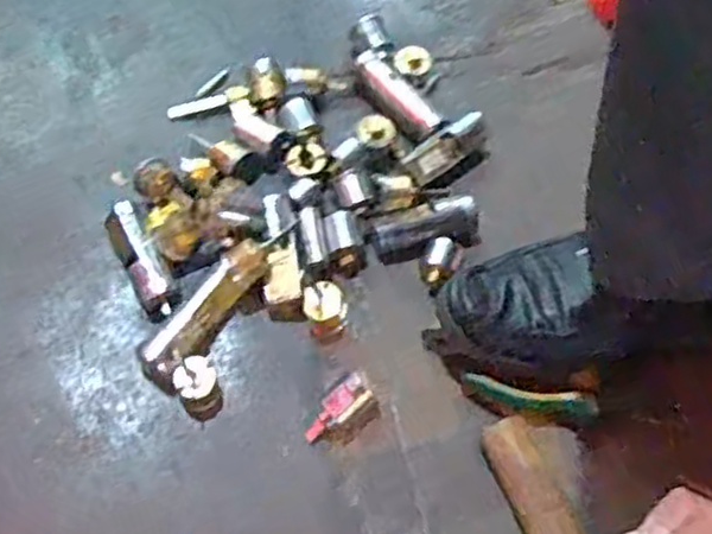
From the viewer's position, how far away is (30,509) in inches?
22.15

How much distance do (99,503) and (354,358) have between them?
20.0 cm

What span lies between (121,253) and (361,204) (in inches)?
7.17

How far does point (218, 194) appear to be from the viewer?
23.58 inches

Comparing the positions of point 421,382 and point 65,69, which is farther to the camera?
point 65,69

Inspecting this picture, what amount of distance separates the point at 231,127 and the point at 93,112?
119 millimetres

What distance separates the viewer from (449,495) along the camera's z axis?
1.864 ft

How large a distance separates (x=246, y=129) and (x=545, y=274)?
0.834 ft

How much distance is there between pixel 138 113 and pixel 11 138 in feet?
0.333

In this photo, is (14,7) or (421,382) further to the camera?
(14,7)

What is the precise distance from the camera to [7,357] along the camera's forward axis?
59.6 centimetres

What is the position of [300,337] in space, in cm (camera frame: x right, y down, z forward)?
(-4.0, 5.1, 61.2)

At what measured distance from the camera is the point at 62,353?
601mm

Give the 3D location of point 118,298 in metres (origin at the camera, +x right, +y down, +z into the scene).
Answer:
(-0.174, 0.023, 0.617)

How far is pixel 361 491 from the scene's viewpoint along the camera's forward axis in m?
0.571

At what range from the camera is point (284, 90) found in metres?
0.679

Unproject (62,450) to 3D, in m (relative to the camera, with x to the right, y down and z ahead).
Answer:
(-0.201, 0.126, 0.575)

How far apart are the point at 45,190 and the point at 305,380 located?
0.252 meters

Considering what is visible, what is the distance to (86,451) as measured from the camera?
0.575 meters

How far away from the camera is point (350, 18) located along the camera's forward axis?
74.6 cm
